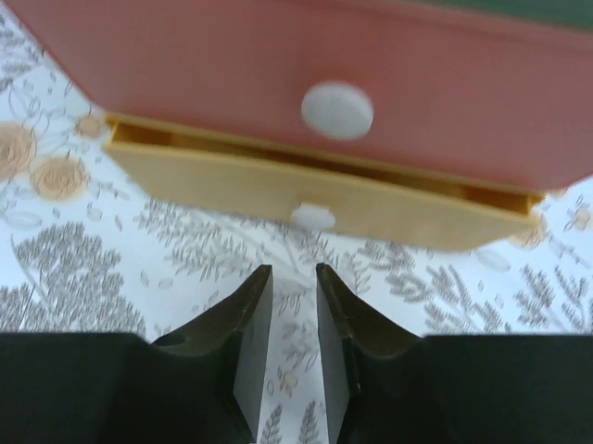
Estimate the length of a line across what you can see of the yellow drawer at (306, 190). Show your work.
Actual size: about 18.0 cm
Edges: (111, 156), (523, 229)
Size in pixels = sqrt((523 - 111)^2 + (229 - 156)^2) = 418 px
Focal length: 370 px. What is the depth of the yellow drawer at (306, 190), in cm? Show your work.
Distance from the camera = focal length * actual size / size in pixels = 370 * 18.0 / 418 = 15.9 cm
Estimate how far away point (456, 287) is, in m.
0.211
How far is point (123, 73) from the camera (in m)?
0.114
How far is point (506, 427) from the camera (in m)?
0.029
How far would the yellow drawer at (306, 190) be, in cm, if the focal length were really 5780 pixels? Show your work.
Distance from the camera = focal length * actual size / size in pixels = 5780 * 18.0 / 418 = 248.9 cm
